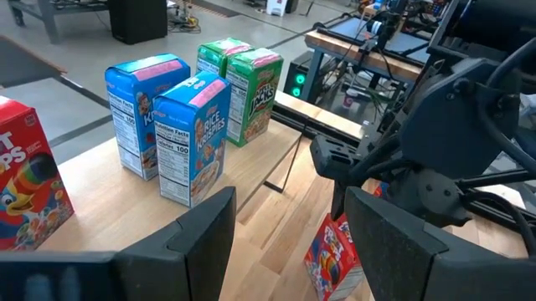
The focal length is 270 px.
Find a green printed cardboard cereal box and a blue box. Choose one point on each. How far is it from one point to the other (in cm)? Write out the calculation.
Green printed cardboard cereal box: pixel (255, 65), depth: about 32.8 cm
Blue box: pixel (193, 105), depth: about 22.7 cm
Offset in the image plane: about 8.1 cm
Depth offset = 32.8 - 22.7 = 10.1 cm
Distance = sqrt(offset in the image plane^2 + depth offset^2) = sqrt(8.1^2 + 10.1^2) = 12.9 cm
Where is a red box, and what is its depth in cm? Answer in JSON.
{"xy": [36, 208], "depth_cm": 21.7}
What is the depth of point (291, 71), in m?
2.259
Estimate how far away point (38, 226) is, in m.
0.224
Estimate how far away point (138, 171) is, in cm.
30.5
